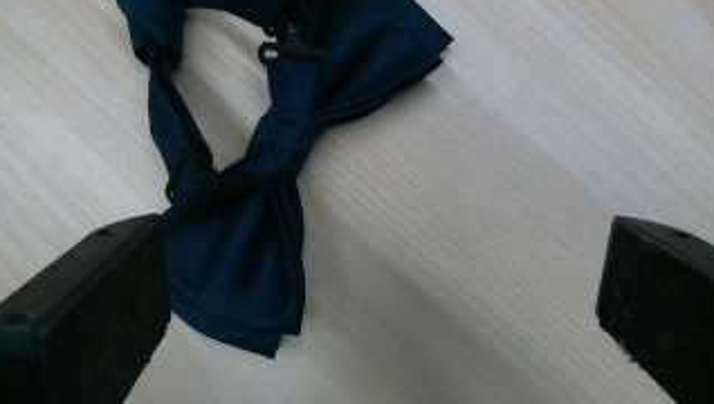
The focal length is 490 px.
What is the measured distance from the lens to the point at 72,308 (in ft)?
0.20

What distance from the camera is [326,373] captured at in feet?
0.49

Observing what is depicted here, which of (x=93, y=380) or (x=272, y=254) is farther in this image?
(x=272, y=254)

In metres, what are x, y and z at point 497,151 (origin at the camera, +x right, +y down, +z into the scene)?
(0.043, -0.016, 0.152)

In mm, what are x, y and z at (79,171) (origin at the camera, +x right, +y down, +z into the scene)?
(-90, -10, 154)

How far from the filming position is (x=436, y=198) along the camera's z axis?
5.97 inches

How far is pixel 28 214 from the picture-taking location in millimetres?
153

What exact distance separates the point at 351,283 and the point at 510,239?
51 mm

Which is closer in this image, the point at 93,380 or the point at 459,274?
the point at 93,380

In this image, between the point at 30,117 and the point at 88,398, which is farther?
the point at 30,117

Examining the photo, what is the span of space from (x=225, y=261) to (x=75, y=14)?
0.325ft

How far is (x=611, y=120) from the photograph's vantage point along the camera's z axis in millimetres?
152

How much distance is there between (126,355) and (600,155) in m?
0.14

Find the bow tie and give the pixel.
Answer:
(252, 176)

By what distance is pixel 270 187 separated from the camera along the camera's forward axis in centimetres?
13.6

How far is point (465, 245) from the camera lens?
0.15 m

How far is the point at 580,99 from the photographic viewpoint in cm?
15.3

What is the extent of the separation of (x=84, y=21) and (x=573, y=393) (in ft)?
0.64
